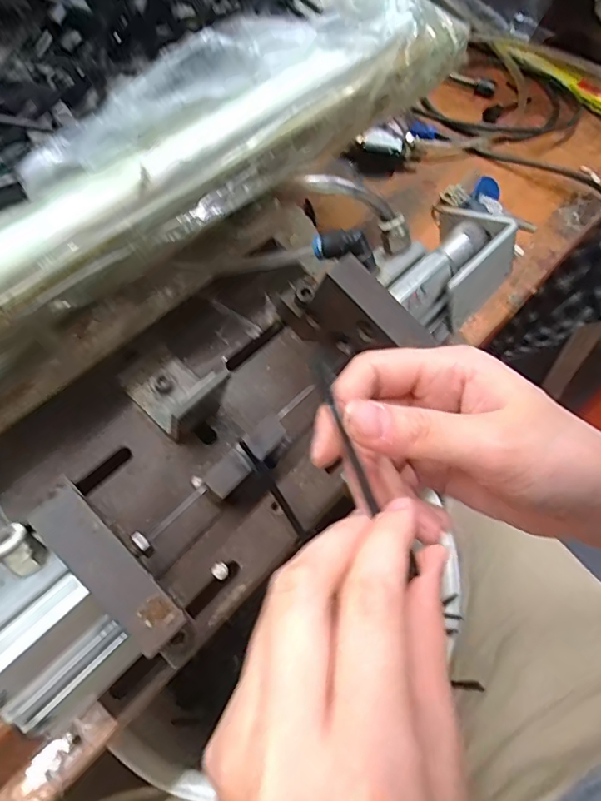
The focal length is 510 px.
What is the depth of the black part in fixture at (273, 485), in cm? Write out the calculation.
Opposite edges: (240, 439), (305, 538)
True size: about 6.1 cm
Size in pixels = sqrt((305 - 240)^2 + (538 - 439)^2) = 118 px
Depth = focal length * true size / size in pixels = 510 * 6.1 / 118 = 26.4 cm
